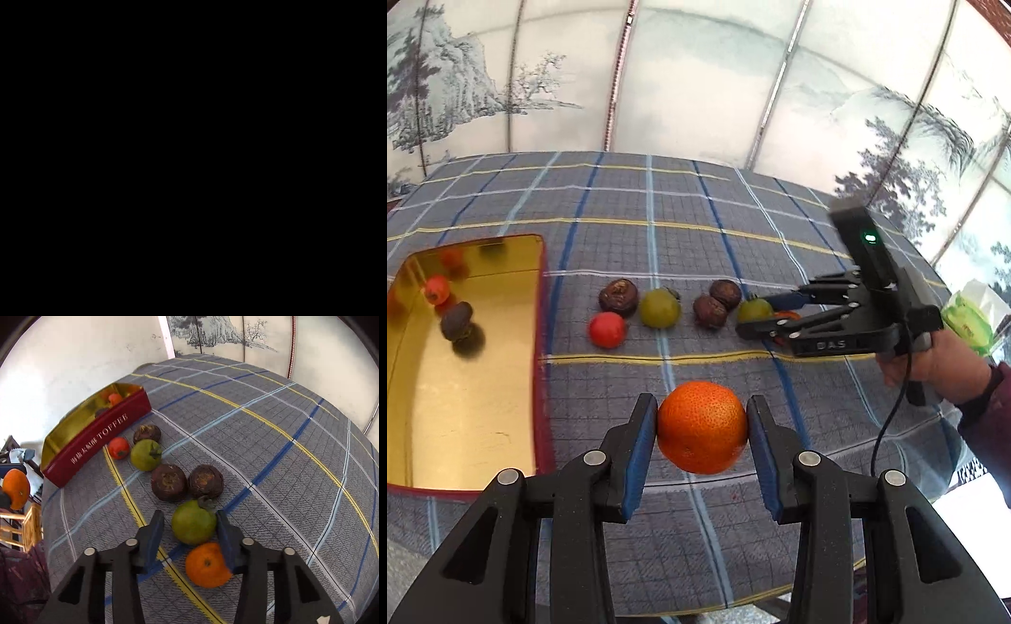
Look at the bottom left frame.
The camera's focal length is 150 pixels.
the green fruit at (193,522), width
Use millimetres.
About 35 millimetres across.
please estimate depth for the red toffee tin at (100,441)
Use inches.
8.0 inches, roughly.
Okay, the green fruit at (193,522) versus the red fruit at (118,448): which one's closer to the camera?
I'd say the green fruit.
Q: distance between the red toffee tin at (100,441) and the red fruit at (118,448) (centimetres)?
I get 6.8 centimetres.
